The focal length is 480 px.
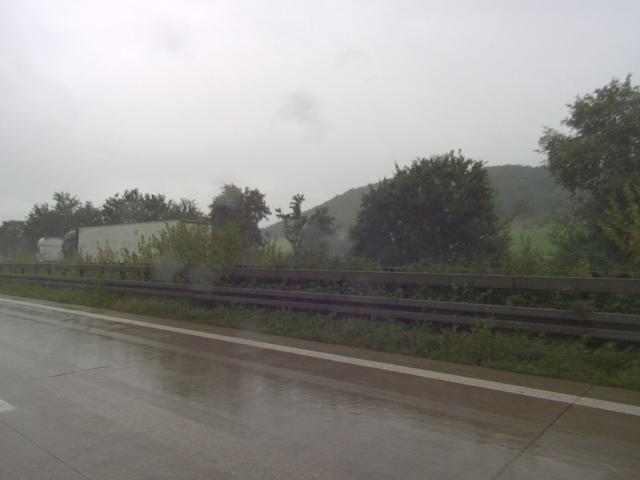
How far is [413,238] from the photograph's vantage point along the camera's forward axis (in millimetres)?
35260

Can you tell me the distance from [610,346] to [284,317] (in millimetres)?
5191

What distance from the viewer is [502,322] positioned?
21.6ft

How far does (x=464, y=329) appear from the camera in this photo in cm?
700

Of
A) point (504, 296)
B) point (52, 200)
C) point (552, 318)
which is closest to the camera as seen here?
point (552, 318)

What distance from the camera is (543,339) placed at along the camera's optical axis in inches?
250

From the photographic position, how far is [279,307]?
30.2ft

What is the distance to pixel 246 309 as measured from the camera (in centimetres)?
983

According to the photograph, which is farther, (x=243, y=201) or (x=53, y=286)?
(x=243, y=201)

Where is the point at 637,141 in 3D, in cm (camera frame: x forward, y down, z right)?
(2812, -538, 1795)

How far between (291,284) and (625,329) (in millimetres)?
5602

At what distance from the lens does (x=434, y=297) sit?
7.69m

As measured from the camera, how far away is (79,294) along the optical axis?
1400cm

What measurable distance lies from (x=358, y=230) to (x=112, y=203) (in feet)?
114

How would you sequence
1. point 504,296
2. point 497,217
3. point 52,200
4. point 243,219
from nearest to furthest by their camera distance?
point 504,296, point 497,217, point 243,219, point 52,200

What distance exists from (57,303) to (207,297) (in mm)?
6627

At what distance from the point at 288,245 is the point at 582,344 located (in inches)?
214

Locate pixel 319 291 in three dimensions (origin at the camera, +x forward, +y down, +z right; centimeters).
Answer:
(883, 93, -3)

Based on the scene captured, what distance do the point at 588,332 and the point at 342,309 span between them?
12.1 feet

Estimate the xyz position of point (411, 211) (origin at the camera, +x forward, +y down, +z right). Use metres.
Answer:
(31.61, -1.81, 5.95)

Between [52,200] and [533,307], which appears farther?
[52,200]

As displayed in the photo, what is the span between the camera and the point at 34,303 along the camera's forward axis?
15390mm

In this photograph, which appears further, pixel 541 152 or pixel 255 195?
pixel 255 195
